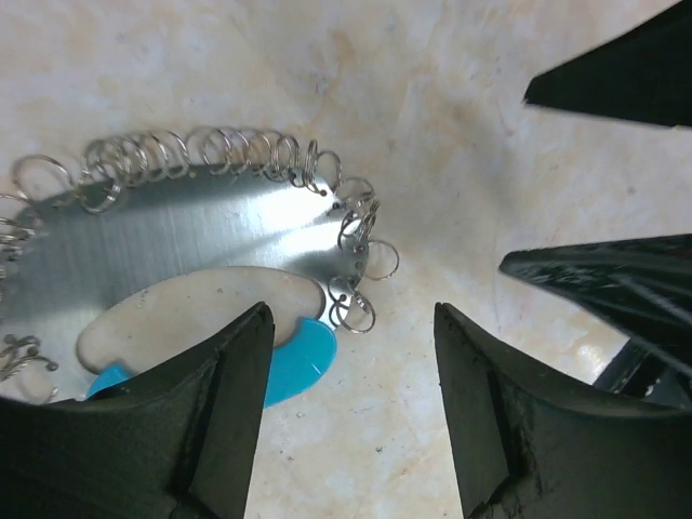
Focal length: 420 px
Question: From the camera, how far is point 249,333? Give it in cm.
Answer: approximately 11.7cm

Question: Determine whether point 579,406 is positioned at a distance of less than 3cm from the camera.
Answer: no

Question: From this vantage point, how far off is point 60,160? Give it in cm.
Answer: approximately 18.1cm

Question: depth from camera for point 446,80
Give it in cm.
Answer: approximately 25.5cm

Question: What's the distance between point 579,406 and point 249,333? Give it in cm.
Answer: approximately 8.3cm

Question: What's the z-distance of point 77,107 from the camera? Give it in cm.
Answer: approximately 18.4cm

Question: Kindly provide the distance between point 635,32 and point 77,107. Give it in cm.
Answer: approximately 23.4cm

Question: Distance of point 635,32 from camera < 39cm?
Answer: yes

